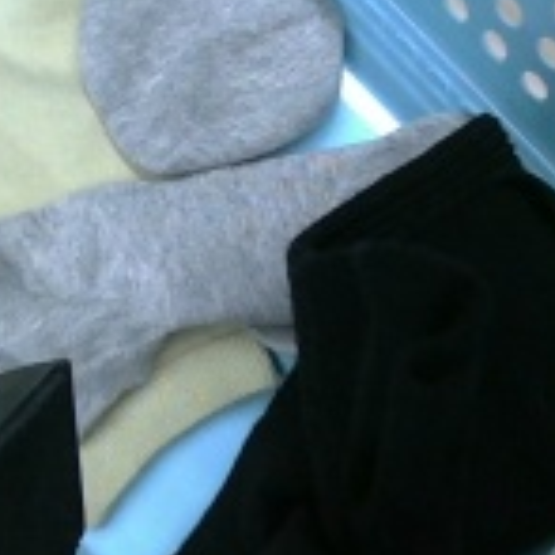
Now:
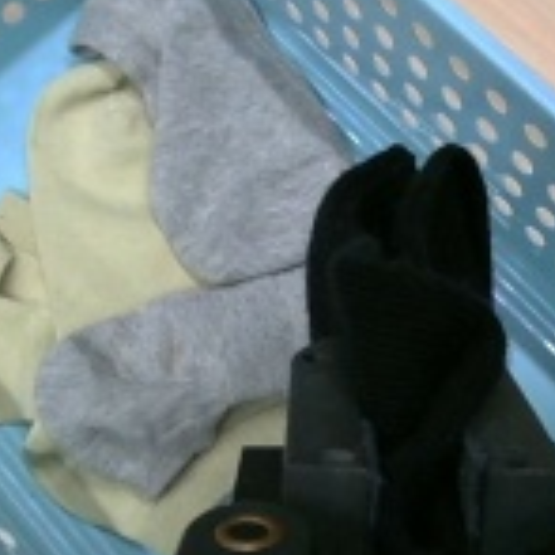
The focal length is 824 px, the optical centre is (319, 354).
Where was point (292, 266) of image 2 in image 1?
[259, 156]
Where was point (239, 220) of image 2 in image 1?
[193, 95]
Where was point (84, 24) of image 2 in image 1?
out of view
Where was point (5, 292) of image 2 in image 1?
out of view
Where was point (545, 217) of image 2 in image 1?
out of view
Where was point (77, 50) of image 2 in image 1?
out of view
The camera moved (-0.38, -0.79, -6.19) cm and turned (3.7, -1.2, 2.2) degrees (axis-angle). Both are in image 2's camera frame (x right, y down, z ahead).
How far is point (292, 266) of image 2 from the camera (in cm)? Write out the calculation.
Same point in image 1: (259, 156)
Lens distortion: small
Corrected for the turn = (259, 156) rotated by (-3.7, 1.2, -2.2) degrees = (271, 214)
Shift in y = 214 - 266 = -52 px
Pixels from centre = 214 - 354 = -140 px
Depth = (focal length * move down - pixels from centre * move ahead) / shift = (824 * (-0.79) - (-140) * (-6.19)) / (-52) = (-650.96 - 866.6) / (-52) = -1517.56 / (-52) = 29.2 cm
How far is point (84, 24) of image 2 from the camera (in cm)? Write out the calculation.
Same point in image 1: out of view, so can't triangulate
Depth by eye ≈ 30.6 cm
